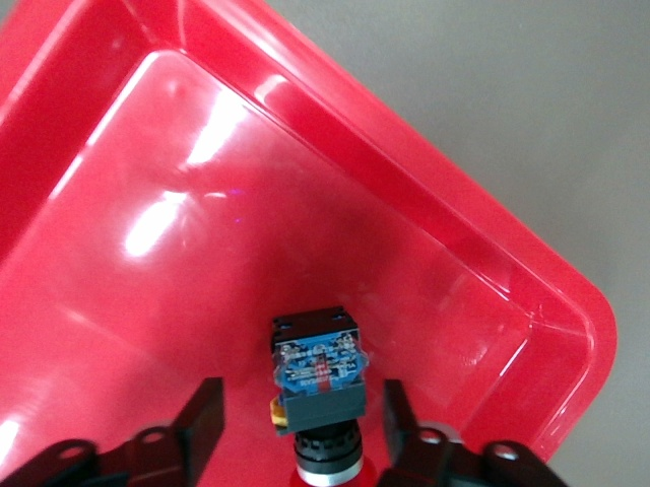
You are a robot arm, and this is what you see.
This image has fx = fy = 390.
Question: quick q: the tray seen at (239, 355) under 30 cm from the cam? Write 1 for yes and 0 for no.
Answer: 1

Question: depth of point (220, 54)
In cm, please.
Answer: 14.0

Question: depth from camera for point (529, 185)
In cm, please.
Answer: 18.7

